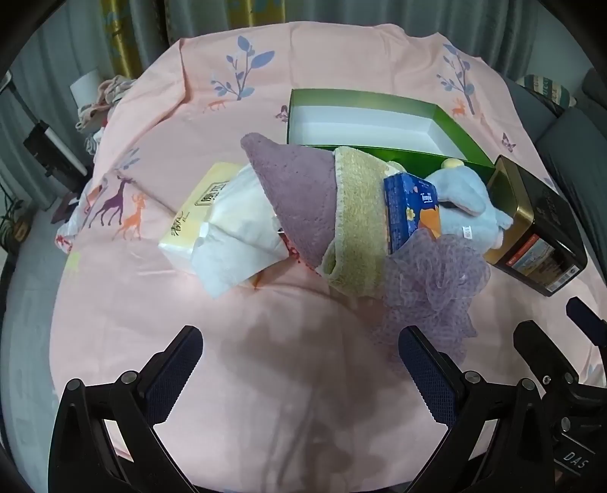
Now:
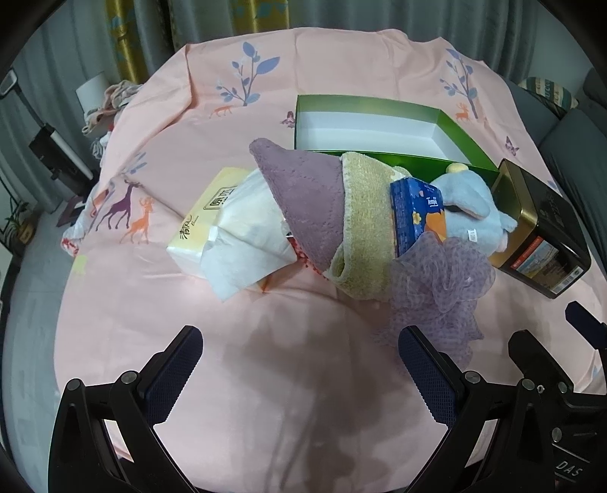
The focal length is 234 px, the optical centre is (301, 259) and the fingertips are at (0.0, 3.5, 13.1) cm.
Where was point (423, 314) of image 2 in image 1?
[416, 312]
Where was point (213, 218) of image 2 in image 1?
[204, 214]
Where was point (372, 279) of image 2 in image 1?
[365, 276]
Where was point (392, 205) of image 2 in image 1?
[385, 201]
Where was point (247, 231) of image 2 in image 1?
[239, 227]
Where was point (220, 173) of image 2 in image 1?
[212, 168]
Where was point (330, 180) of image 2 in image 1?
[322, 175]
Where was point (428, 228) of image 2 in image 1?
[422, 224]
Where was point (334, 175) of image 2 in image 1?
[327, 170]
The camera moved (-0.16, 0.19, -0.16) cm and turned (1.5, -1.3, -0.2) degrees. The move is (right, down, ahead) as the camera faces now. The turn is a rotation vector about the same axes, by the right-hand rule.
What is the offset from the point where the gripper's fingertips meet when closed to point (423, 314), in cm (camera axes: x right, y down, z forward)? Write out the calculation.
Same point in image 1: (416, 312)
Lens distortion: too large to triangulate
Depth ≈ 13.5 cm
Right of the camera ≈ 7.9 cm
Down from the camera ≈ 3.6 cm
From the fingertips = (right, down, depth) - fingertips = (7.9, 3.6, 13.5) - (0.0, 3.5, 13.1) = (7.9, 0.1, 0.4) cm
Would the fingertips close on that exact spot? no
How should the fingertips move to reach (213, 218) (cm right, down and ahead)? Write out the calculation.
Same point in image 1: (204, 214)
Lens distortion: small
Without the rotation = (204, 214) rotated by (-1.5, 1.3, 0.2) degrees = (211, 220)
Parallax in x = 211 - 213 = -2 px, too small to triangulate
Depth ≈ 19.0 cm
Right of the camera ≈ -7.6 cm
Down from the camera ≈ -3.5 cm
From the fingertips = (right, down, depth) - fingertips = (-7.6, -3.5, 19.0) - (0.0, 3.5, 13.1) = (-7.6, -7.0, 5.9) cm
Would the fingertips close on that exact spot? no
